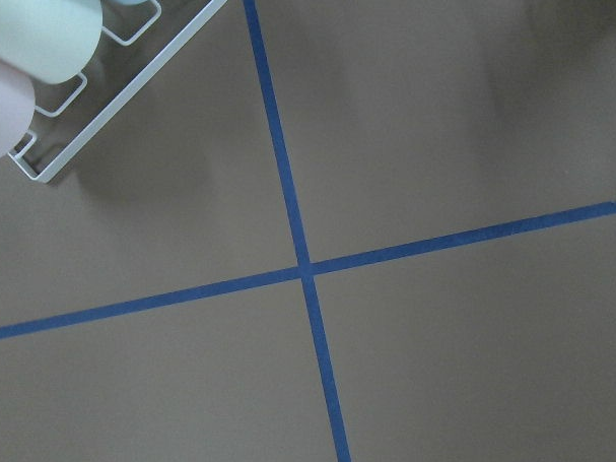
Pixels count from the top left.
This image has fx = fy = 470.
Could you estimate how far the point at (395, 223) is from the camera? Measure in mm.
363 mm
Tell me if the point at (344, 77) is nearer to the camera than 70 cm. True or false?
True
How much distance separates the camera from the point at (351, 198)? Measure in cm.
36.9 cm
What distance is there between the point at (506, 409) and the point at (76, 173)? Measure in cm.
39.0 cm
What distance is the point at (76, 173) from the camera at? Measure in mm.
401 mm
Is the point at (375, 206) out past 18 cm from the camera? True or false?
True
